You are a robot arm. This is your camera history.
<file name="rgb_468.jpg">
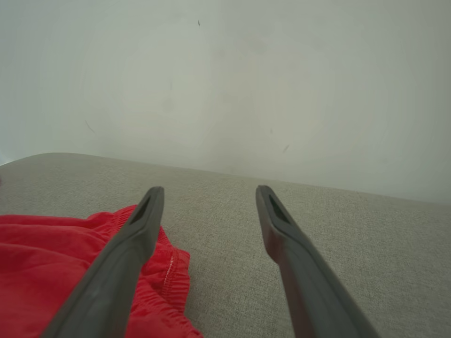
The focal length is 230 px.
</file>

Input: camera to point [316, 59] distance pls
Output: Looking through the camera, point [316, 59] is about 15.4 in away.
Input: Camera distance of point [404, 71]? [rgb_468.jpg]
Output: Point [404, 71] lies at roughly 14.0 in from the camera.
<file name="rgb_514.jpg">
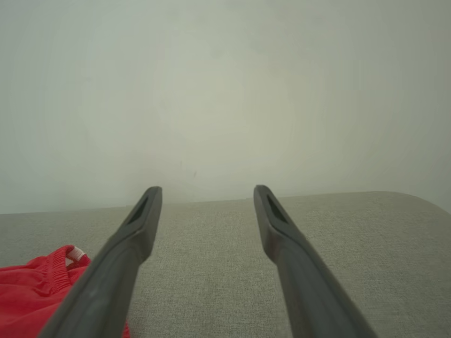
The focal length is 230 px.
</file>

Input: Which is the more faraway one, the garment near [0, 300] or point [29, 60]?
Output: In terms of distance to the camera, between the garment near [0, 300] and point [29, 60] the larger belongs to point [29, 60].
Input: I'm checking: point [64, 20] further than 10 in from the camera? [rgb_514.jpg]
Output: Yes.
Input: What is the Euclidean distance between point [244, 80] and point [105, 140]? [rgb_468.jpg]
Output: Measured in 3D, the distance from point [244, 80] to point [105, 140] is 17.3 in.
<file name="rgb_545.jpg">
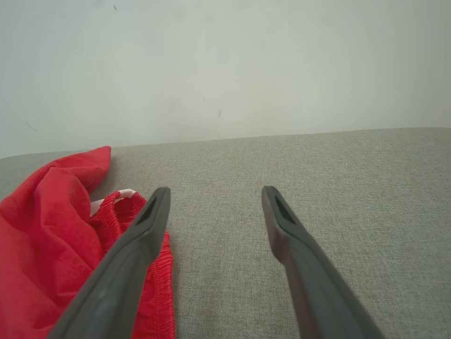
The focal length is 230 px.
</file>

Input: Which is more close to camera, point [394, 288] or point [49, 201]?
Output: Of point [394, 288] and point [49, 201], nearest the camera position is point [394, 288].
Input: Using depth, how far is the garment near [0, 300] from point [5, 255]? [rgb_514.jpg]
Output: Taking depth into account, the garment near [0, 300] and point [5, 255] are 8.4 in apart.
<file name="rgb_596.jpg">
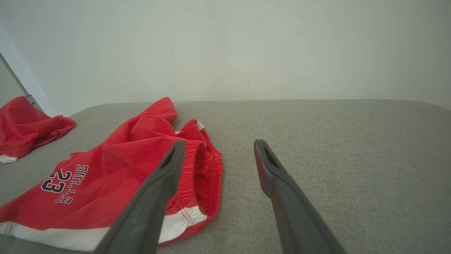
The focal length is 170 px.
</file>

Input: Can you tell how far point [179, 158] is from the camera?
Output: By my estimate, point [179, 158] is 3.7 in from the camera.
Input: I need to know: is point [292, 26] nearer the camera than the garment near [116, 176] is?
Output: No.
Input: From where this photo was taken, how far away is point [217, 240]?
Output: Point [217, 240] lies at roughly 6.6 in from the camera.
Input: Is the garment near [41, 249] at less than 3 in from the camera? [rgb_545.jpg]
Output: No.
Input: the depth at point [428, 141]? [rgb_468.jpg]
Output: The camera depth at point [428, 141] is 15.0 in.
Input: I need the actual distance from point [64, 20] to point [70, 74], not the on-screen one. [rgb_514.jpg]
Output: From point [64, 20] to point [70, 74] it is 4.4 in.
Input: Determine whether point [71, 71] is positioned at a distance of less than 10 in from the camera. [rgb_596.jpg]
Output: No.
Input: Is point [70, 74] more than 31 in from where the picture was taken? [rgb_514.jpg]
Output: No.
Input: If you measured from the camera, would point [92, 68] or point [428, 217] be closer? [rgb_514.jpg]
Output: In the comparison between point [92, 68] and point [428, 217], the closer to the camera is point [428, 217].
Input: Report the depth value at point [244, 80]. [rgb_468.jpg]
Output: Measured from the camera, point [244, 80] is 17.6 in away.
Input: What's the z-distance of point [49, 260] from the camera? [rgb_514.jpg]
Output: The camera is separated from point [49, 260] by 9.5 in.
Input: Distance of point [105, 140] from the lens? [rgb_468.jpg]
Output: Measured from the camera, point [105, 140] is 25.5 in away.
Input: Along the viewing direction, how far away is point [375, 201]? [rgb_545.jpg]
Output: From where the picture was taken, point [375, 201] is about 8.8 in away.
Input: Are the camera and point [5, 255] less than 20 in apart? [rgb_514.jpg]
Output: Yes.
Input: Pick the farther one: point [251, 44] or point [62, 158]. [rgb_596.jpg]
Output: Of point [251, 44] and point [62, 158], the one with the larger depth is point [251, 44].
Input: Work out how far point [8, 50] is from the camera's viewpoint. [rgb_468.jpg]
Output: Looking through the camera, point [8, 50] is about 25.5 in away.
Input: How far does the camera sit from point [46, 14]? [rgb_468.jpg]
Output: Along the camera's viewing axis, point [46, 14] is 21.5 in out.
